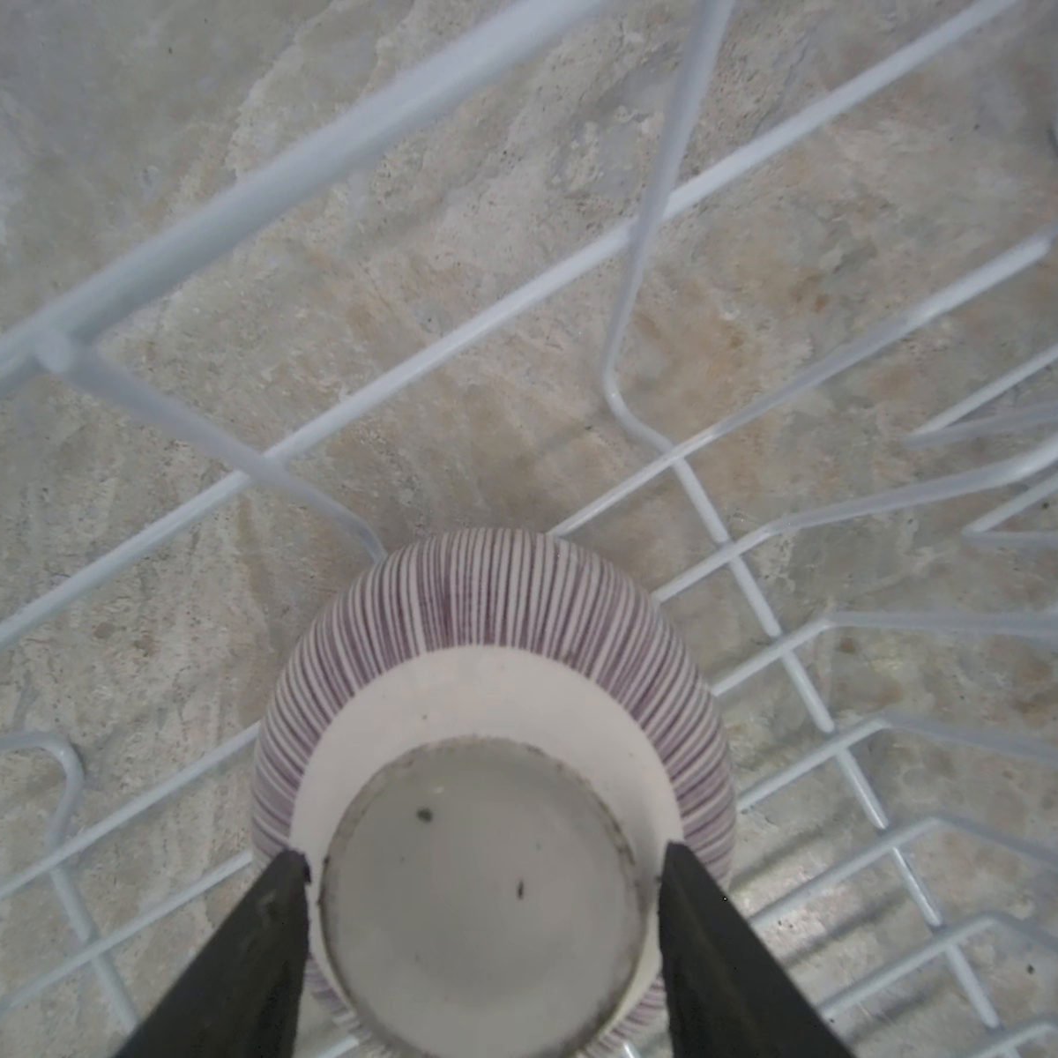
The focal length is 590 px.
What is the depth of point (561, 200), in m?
0.177
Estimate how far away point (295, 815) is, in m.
0.101
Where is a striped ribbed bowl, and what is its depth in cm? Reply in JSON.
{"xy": [489, 659], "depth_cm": 9.8}
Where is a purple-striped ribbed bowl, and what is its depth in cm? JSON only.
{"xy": [507, 589], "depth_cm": 10.5}
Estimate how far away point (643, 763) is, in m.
0.098
